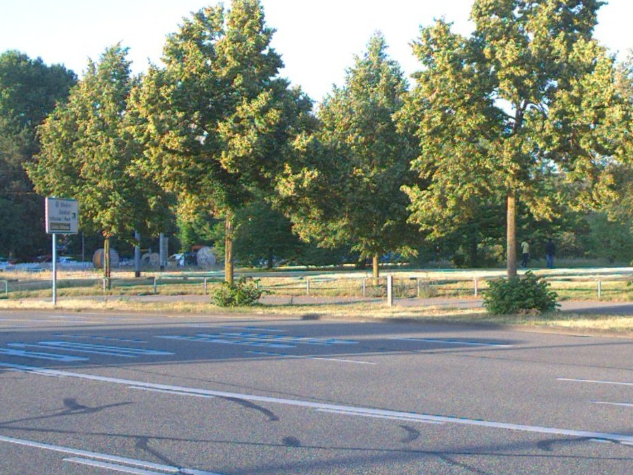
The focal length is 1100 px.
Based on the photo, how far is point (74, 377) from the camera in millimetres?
14161

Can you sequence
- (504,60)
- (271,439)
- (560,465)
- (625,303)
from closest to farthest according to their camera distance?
(560,465) < (271,439) < (504,60) < (625,303)

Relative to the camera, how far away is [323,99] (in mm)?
40392

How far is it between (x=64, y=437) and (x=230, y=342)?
11483mm

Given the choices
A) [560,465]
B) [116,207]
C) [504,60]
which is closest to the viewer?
[560,465]

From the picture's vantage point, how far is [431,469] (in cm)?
792

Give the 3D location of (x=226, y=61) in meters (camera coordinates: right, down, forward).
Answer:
(-2.79, -5.19, 34.22)

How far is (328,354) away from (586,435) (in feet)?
27.5

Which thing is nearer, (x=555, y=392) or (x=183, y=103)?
(x=555, y=392)

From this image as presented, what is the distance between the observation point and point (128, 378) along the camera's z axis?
14.0m

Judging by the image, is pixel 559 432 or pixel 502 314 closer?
pixel 559 432

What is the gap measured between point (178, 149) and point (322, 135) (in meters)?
9.47

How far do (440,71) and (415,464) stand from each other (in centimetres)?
1897

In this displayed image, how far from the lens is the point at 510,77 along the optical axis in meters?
26.5

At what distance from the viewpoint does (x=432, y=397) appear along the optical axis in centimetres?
1220

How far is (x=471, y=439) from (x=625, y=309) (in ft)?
69.9

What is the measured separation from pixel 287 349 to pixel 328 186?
16.9 meters

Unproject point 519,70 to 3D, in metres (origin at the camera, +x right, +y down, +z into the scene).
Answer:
(4.79, -3.77, 25.86)

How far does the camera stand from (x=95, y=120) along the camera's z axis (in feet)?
147

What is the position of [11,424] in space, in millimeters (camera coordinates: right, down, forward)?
(-2758, 1609, 10000)

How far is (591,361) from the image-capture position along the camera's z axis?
1686 centimetres

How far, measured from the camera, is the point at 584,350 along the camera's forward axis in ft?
61.9

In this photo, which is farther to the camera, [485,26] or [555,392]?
[485,26]
